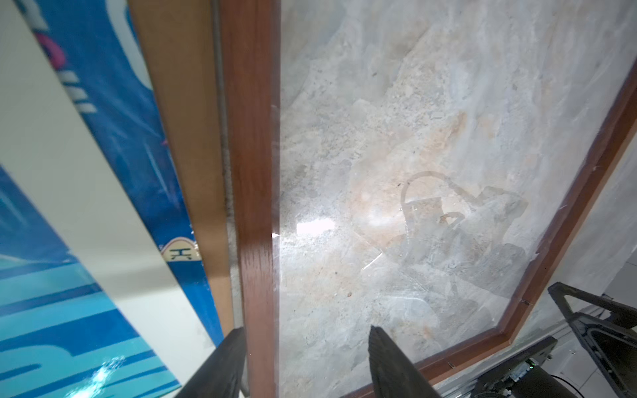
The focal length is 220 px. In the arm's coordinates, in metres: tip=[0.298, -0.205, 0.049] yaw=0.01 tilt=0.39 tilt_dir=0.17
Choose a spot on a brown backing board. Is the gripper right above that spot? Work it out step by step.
Brown backing board: at (179, 86)
Going straight down, the gripper lands at: (279, 277)
Gap right in the image ≈ -0.033 m
Gap up in the image ≈ 0.090 m
Image right, in the arm's axes = (cos(yaw), sin(yaw)) = (cos(0.01), sin(0.01)) = (1.000, 0.010)
Image up, in the arm's axes = (-sin(yaw), cos(yaw)) = (-0.010, 1.000)
Move = gap right · image right + gap up · image up = -0.033 · (1.000, 0.010) + 0.090 · (-0.010, 1.000) = (-0.034, 0.090) m
New position = tip + move = (0.298, -0.205) + (-0.034, 0.090) = (0.264, -0.115) m
Length of the move = √((-0.034)² + 0.090²) = 0.096 m
Lined up (within 0.02 m)? 0.096 ≥ 0.02, so no
